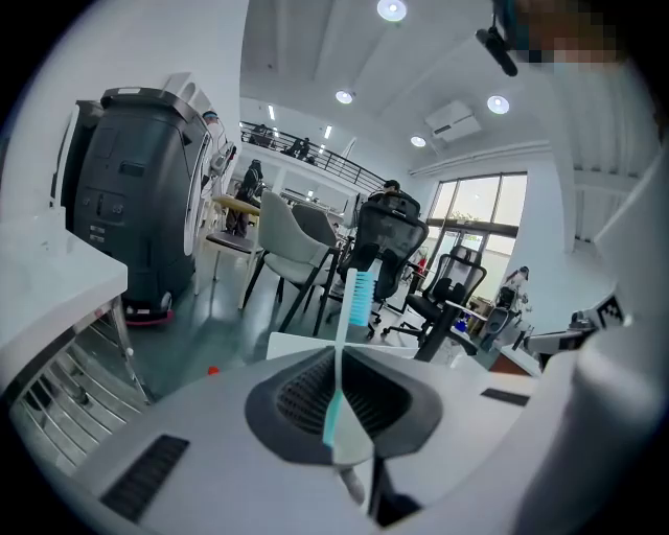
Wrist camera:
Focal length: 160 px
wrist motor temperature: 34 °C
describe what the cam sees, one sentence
A fisheye view of a bright, high-ceilinged indoor space with a teal and white brush upright in the foreground, chairs and tables behind it, and a big dark machine on the left.
is pixel (294,163) closer than 2 m to the camera
No
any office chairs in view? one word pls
Yes
Compute the depth of the upright teal toothbrush at pixel (354,304) in camera coordinates.
0.10 m
how far apart the upright teal toothbrush at pixel (354,304) and pixel (360,156)
6.79 m
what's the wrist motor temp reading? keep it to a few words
34 °C
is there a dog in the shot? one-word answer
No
